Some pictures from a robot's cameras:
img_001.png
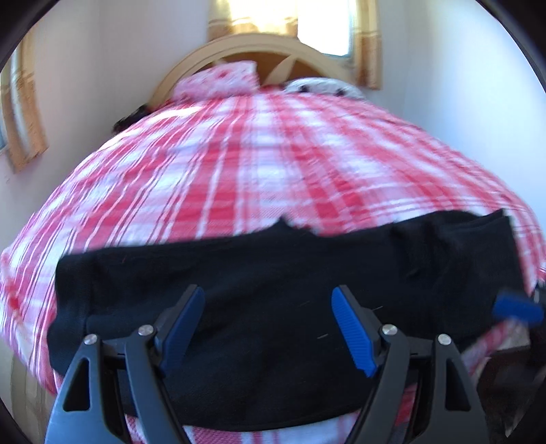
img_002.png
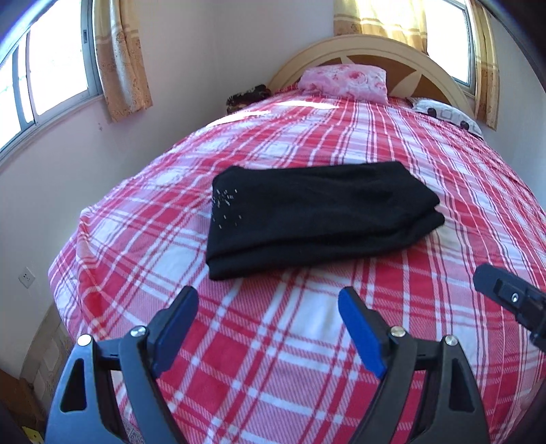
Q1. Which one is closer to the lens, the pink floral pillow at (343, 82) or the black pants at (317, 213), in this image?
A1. the black pants

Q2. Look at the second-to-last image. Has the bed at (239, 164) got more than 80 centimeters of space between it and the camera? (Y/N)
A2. N

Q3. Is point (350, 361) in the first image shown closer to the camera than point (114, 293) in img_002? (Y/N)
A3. Y

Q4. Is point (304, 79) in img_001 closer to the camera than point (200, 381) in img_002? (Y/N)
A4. N

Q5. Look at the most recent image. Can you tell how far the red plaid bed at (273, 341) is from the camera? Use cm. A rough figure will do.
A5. 15 centimeters

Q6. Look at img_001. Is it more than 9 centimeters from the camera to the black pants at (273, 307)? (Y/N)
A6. Y

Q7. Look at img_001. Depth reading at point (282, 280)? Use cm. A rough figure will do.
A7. 16 centimeters

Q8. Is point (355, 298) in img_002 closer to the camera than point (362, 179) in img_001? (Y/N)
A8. Y

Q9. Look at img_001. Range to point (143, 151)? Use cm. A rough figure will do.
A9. 44 centimeters

